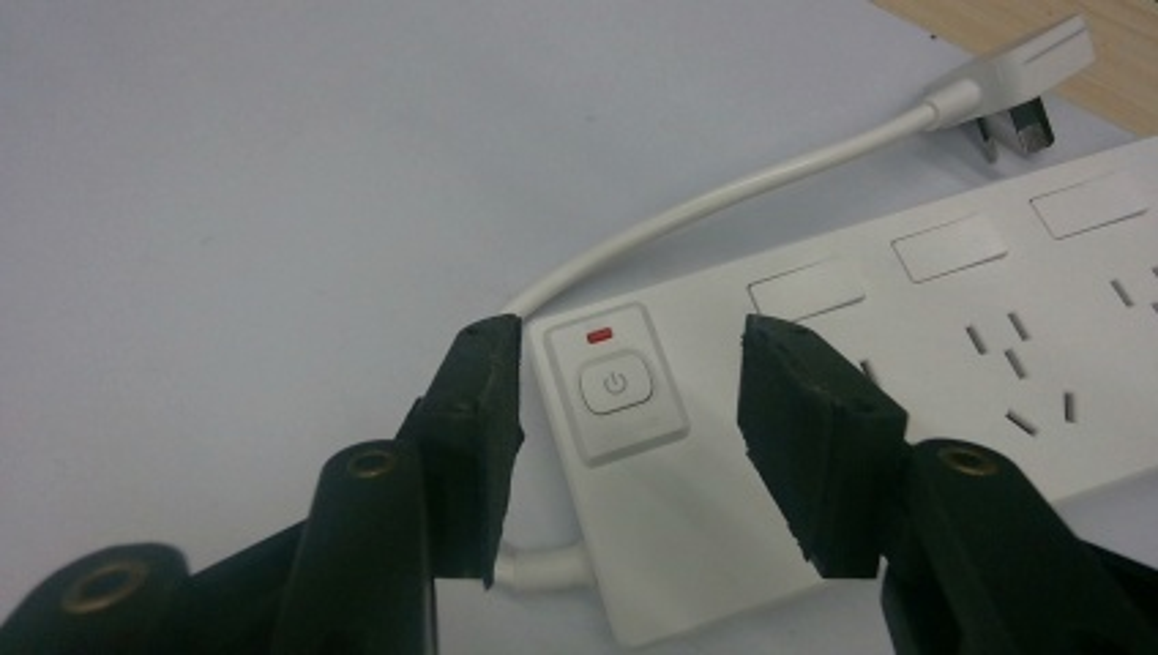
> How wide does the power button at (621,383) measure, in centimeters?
About 1.8 centimeters across.
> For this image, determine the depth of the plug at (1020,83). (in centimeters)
Looks like 17.5 centimeters.
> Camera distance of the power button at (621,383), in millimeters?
The power button at (621,383) sits about 154 millimeters away.
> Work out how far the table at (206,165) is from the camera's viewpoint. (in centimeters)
Depth: 21.6 centimeters.
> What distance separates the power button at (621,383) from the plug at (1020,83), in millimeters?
Around 150 millimeters.
